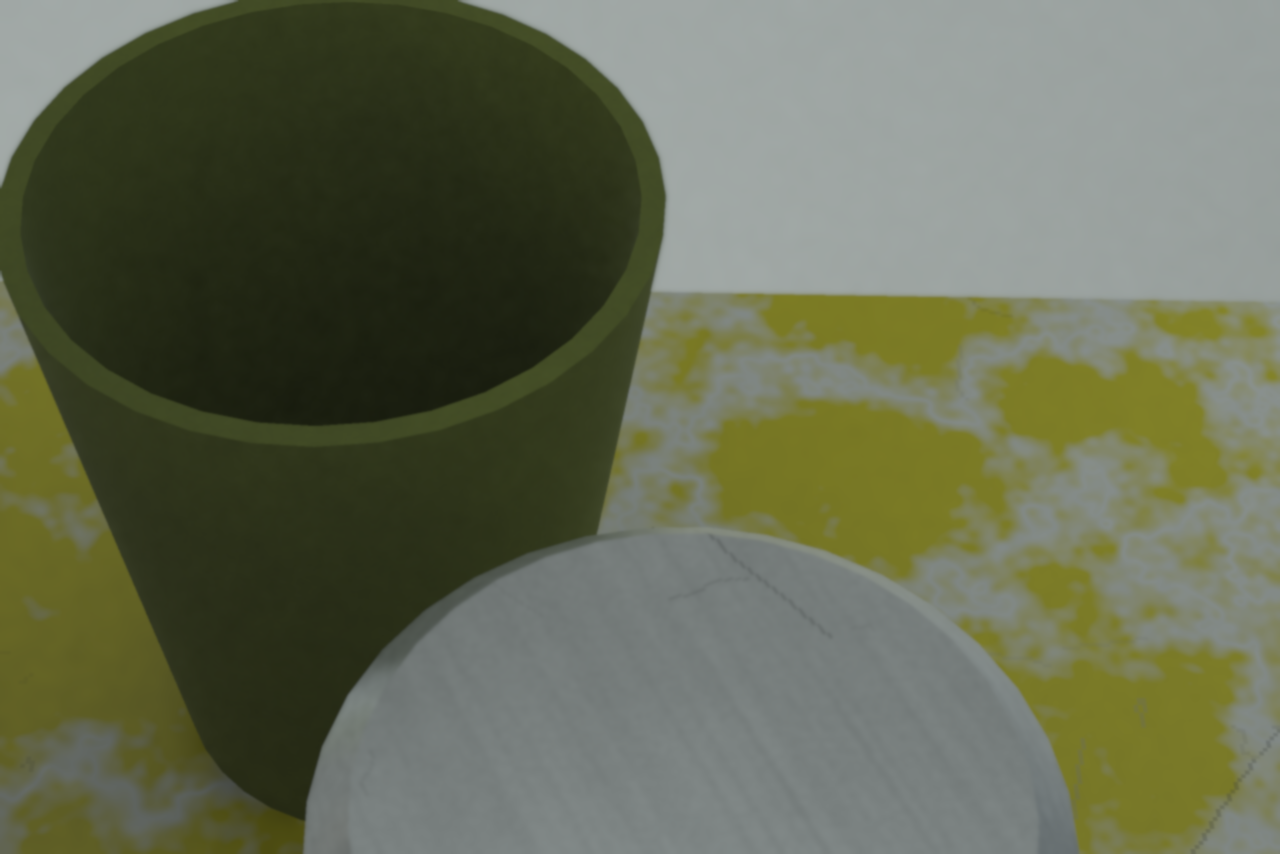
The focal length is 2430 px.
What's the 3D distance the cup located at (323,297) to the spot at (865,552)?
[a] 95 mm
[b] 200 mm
a
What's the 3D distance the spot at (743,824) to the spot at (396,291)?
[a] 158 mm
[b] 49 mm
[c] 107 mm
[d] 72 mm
a
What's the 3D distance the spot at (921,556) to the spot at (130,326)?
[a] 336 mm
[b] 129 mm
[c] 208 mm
b
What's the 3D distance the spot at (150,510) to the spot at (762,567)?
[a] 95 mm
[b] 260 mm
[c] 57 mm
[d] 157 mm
a
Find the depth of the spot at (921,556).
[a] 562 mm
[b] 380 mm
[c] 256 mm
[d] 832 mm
b
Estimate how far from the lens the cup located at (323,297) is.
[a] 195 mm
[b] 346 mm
b
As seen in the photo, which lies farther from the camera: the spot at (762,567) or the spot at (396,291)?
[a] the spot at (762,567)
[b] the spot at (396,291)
b
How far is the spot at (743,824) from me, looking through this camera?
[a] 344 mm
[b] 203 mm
b
